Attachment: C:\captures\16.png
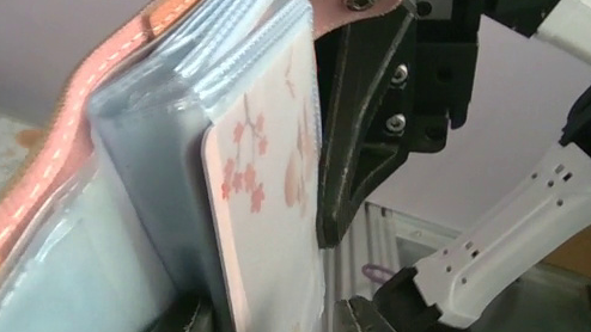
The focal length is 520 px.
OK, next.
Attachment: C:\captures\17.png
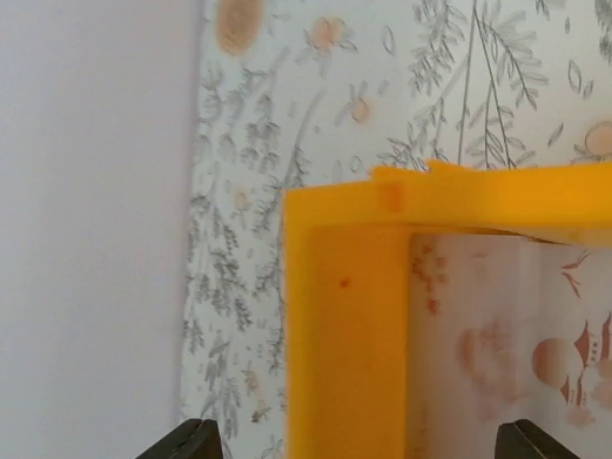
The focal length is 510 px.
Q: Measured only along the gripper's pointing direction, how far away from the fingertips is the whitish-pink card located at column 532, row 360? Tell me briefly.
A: 0.031 metres ahead.
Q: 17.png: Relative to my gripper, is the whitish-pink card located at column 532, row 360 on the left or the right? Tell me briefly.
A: The whitish-pink card located at column 532, row 360? right.
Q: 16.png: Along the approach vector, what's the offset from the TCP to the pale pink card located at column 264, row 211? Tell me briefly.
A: 0.009 metres in the pointing direction.
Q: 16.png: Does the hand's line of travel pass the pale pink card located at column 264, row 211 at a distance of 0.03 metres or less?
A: yes
